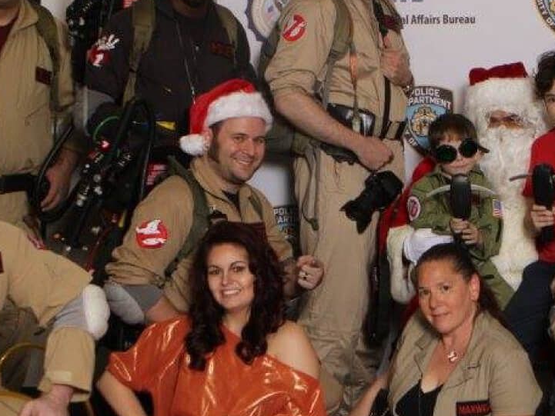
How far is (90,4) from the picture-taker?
18.3 feet

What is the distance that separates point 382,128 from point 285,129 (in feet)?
1.27

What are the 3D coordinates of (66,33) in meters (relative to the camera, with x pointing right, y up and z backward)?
(-0.82, 0.69, -5.58)

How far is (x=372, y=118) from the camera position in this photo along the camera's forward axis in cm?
536

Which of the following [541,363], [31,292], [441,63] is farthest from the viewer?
[441,63]

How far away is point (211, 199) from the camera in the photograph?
4.84 metres

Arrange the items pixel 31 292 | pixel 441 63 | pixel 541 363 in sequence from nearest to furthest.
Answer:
1. pixel 31 292
2. pixel 541 363
3. pixel 441 63

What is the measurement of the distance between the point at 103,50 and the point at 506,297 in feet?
5.75

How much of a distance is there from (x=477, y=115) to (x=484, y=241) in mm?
604

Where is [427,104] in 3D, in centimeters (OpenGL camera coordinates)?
(64, 44, -592)

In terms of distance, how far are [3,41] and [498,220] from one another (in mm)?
1951

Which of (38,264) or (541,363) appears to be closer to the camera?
(38,264)

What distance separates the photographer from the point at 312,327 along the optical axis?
5.30m

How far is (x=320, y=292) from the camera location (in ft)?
17.3

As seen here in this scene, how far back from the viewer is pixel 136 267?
15.5ft

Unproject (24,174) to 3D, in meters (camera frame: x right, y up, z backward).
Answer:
(-0.93, 0.12, -5.27)

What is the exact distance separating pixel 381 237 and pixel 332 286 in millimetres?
258

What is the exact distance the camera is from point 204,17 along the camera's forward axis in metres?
5.44

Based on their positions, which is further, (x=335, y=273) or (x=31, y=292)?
(x=335, y=273)

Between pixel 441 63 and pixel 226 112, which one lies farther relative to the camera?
pixel 441 63

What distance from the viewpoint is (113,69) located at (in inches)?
208

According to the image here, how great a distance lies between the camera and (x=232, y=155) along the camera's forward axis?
15.8 feet

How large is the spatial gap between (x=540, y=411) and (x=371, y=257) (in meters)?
0.92
